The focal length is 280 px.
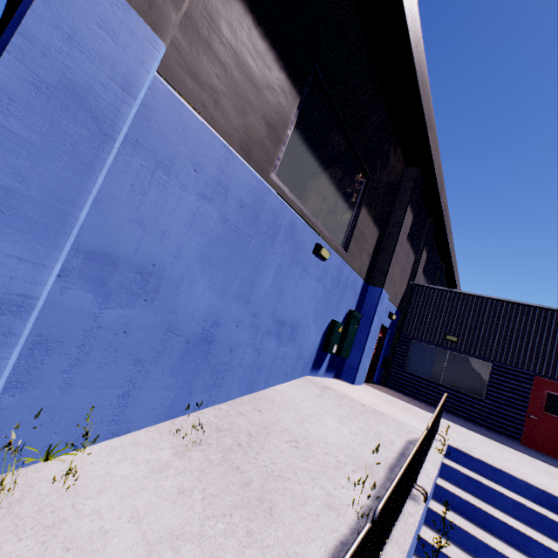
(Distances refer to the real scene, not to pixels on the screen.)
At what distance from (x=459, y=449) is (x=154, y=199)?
718 centimetres

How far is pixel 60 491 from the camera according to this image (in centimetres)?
297

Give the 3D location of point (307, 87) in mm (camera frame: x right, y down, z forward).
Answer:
(584, -3947, 5754)

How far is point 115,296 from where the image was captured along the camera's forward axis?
3578 millimetres

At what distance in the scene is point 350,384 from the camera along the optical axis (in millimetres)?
9492

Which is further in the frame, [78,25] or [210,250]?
[210,250]

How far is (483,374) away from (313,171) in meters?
10.7

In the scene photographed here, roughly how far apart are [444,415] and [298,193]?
9.80m

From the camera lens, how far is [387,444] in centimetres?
523

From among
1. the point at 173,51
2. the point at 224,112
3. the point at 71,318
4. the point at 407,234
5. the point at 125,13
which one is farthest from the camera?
the point at 407,234

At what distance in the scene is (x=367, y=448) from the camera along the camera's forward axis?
4.95 meters

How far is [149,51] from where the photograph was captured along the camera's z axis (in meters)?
2.92

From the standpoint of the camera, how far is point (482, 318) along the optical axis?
38.0ft

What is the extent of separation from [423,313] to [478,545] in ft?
32.4

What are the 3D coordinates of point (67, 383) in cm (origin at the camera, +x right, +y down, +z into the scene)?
(-253, 125, 334)

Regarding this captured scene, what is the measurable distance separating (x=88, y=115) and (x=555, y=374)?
47.8ft

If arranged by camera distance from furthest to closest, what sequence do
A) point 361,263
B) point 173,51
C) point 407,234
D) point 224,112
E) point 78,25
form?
1. point 407,234
2. point 361,263
3. point 224,112
4. point 173,51
5. point 78,25

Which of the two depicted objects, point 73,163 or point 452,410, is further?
point 452,410

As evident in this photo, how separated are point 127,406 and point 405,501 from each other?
13.0 feet

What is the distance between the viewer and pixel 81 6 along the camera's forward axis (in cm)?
245

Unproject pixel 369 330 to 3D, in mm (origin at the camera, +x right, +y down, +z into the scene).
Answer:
(3176, 1826, 9820)

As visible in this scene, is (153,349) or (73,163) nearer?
(73,163)

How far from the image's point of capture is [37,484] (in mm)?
2996
